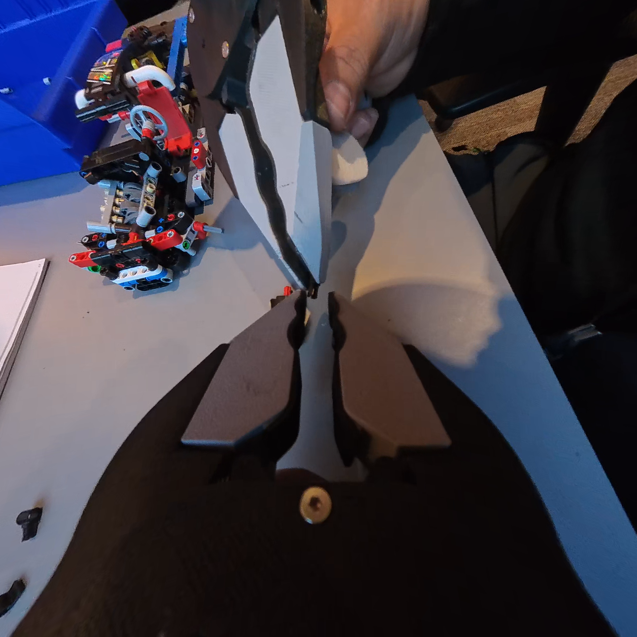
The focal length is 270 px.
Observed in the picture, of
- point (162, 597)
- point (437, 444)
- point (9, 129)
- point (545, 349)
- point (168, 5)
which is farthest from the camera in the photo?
point (168, 5)

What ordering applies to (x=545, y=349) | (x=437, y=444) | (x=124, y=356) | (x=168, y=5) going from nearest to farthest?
(x=437, y=444) → (x=545, y=349) → (x=124, y=356) → (x=168, y=5)

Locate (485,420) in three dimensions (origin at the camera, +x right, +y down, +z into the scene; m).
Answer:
(0.043, 0.026, 0.069)

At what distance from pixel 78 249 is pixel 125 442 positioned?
0.258 metres

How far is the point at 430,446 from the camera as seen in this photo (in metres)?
0.064

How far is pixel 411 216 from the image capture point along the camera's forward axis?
0.591 ft

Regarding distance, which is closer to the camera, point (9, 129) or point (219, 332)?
point (219, 332)

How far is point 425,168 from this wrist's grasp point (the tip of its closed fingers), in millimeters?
126

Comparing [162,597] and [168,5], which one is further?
[168,5]

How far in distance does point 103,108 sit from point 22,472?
24.8 centimetres

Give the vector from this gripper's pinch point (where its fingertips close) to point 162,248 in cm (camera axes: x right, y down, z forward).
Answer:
(-10.9, -3.4, 3.4)

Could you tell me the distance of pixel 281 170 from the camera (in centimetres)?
11.6

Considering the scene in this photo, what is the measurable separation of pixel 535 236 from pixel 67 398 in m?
0.342

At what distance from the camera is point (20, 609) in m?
0.147

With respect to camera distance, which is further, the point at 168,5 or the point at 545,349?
the point at 168,5

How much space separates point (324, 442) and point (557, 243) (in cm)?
18.2

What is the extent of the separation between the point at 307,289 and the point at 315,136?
0.066 m

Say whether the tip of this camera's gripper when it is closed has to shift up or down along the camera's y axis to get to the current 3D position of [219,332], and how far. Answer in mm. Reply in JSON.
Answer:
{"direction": "down", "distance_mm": 25}

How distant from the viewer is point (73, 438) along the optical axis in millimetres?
176

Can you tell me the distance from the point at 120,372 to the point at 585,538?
265mm

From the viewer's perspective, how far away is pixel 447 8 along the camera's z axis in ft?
0.522

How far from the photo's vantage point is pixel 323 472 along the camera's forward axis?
0.458 ft

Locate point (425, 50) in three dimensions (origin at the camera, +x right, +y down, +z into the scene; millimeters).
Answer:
(70, -175, 174)

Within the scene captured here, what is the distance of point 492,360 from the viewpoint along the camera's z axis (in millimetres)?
141

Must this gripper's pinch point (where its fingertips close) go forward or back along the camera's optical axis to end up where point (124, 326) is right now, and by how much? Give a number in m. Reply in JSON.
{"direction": "forward", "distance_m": 0.047}

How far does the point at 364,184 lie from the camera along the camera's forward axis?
197mm

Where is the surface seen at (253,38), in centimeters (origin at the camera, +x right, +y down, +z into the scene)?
(-2.8, -12.1, 11.5)
